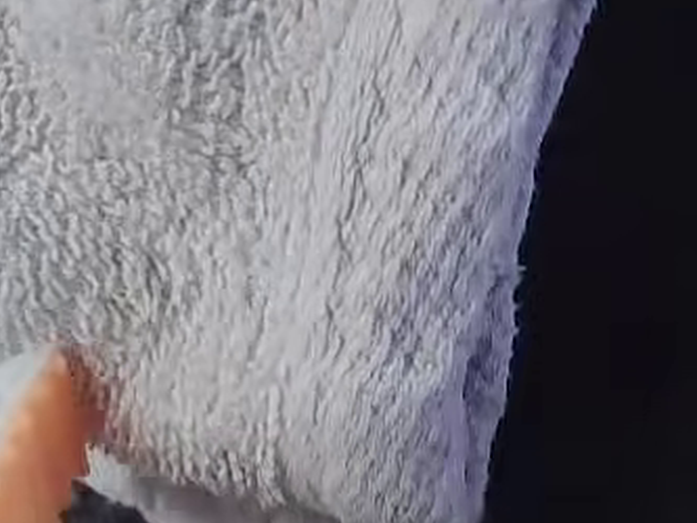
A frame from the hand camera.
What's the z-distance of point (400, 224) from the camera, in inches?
Somewhere near 4.0 in.
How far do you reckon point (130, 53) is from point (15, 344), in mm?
My estimate is 37 mm.
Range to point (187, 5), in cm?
Point (187, 5) sits about 11.1 cm away.
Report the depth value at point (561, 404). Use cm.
It's 12.5 cm away.
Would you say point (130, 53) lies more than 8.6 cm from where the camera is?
yep
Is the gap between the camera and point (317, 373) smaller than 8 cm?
nope
